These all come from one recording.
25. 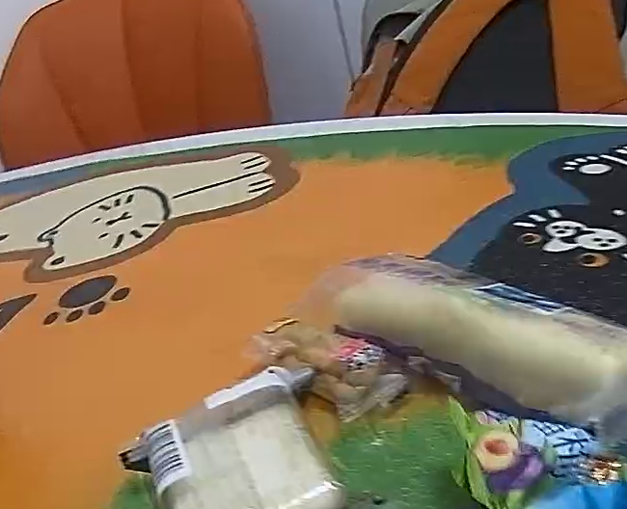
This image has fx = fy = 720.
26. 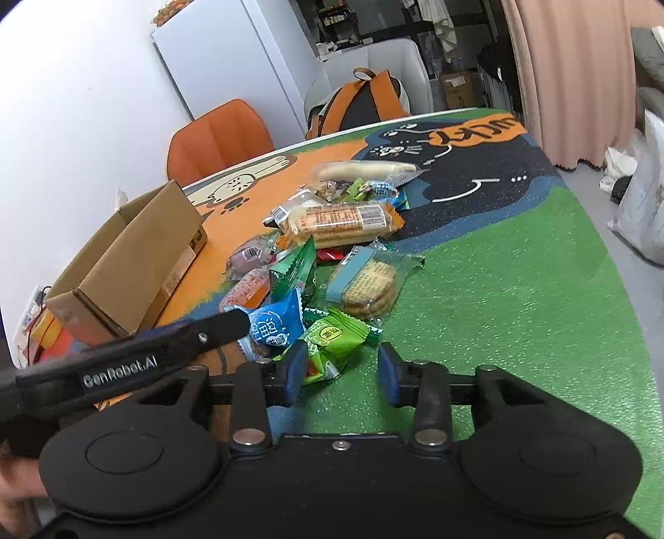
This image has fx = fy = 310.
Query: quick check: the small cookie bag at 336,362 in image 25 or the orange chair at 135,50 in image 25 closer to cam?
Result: the small cookie bag
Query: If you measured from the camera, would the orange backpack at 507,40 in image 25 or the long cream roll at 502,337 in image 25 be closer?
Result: the long cream roll
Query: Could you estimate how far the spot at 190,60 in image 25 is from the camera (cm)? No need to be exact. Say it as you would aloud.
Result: one hundred fourteen centimetres
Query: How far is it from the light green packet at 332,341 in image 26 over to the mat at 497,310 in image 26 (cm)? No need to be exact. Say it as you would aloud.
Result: eleven centimetres
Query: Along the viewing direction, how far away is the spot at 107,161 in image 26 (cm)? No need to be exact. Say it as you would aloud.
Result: eighty-six centimetres
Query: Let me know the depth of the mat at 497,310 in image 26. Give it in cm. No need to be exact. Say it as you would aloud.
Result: eighteen centimetres
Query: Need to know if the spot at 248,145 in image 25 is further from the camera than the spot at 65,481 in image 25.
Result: yes
